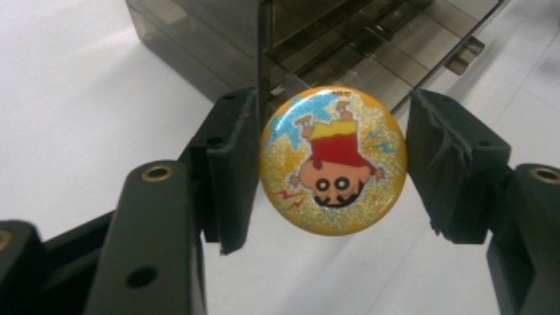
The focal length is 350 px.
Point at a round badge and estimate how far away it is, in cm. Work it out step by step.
Pixel: (331, 143)
Edge pixels: (332, 85), (332, 233)
Size in the image = 233 - 85 = 148 px
Real size ≈ 4.0 cm
Distance = focal length × real size / size in the image = 350 × 4.0 / 148 = 9.5 cm
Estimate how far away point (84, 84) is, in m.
0.24
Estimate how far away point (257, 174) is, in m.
0.10
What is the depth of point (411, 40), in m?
0.29
